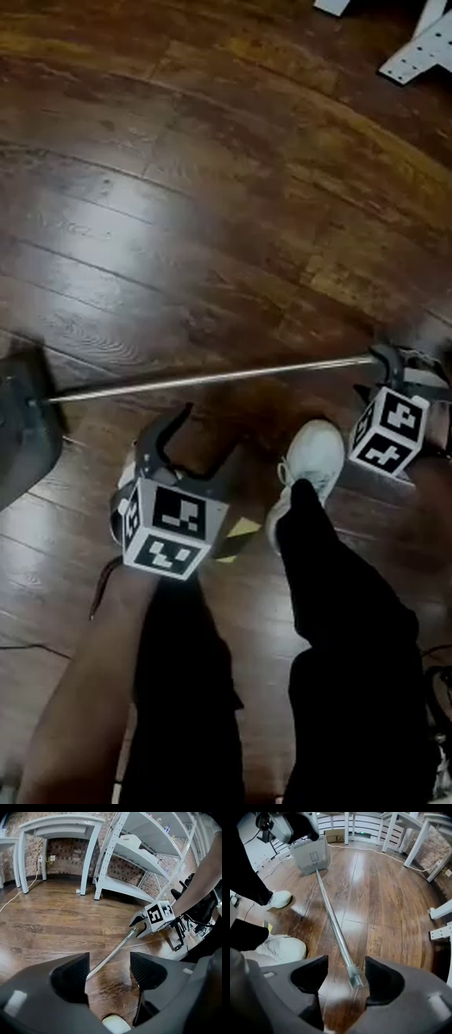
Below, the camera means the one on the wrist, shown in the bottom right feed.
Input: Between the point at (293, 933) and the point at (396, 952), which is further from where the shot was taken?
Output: The point at (293, 933).
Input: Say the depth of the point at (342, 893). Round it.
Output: 12 inches.
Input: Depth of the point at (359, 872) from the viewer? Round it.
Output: 14 inches.
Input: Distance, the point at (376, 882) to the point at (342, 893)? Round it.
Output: 9 inches.
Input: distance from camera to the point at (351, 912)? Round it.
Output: 10 inches.
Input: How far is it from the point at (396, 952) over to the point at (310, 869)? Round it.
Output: 27 inches.
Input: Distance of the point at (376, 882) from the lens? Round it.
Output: 13 inches.
